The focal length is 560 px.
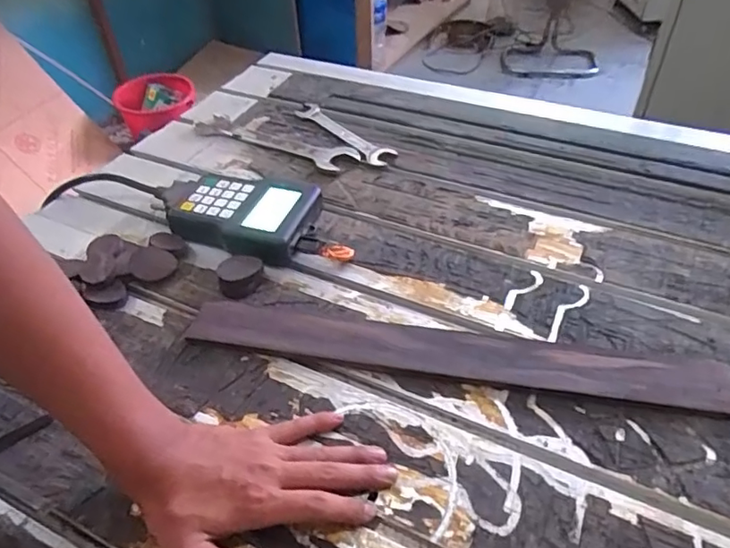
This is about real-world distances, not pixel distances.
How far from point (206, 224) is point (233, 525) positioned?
32.4 centimetres

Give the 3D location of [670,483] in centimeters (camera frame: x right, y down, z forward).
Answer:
(22.0, 15.0, 40.3)

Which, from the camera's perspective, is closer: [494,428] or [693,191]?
[494,428]

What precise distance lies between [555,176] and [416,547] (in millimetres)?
471

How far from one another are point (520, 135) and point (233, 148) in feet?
1.28

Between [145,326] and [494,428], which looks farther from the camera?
[145,326]

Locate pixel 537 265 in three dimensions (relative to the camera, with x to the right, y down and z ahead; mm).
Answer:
(175, -9, 572)

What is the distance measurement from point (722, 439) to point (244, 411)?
0.37 m

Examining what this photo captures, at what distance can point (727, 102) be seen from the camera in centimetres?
152.4

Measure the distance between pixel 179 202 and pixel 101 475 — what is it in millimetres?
305

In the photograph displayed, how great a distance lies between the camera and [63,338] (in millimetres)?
341

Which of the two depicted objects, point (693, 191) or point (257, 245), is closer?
point (257, 245)

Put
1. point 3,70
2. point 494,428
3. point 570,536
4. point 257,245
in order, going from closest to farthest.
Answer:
1. point 570,536
2. point 494,428
3. point 257,245
4. point 3,70

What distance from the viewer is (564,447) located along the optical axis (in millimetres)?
426

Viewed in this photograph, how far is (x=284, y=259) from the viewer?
1.907 feet

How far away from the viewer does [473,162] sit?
712 millimetres

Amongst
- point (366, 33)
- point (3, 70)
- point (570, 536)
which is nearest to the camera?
point (570, 536)

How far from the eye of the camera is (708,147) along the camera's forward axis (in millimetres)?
724

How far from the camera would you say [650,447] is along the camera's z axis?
42.2 centimetres

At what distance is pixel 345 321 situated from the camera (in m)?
0.52

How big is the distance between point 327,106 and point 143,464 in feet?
1.97

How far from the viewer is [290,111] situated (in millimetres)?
827

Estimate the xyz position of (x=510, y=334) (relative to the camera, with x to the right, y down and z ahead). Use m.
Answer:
(0.130, 0.054, 0.503)
